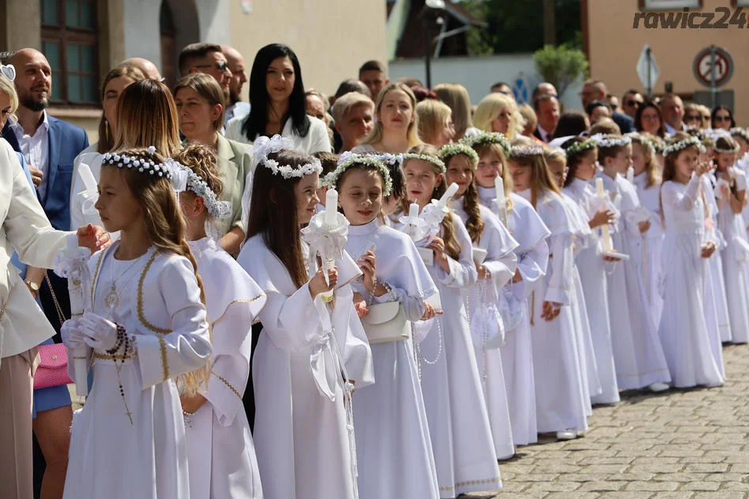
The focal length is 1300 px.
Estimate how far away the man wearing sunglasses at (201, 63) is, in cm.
818.8
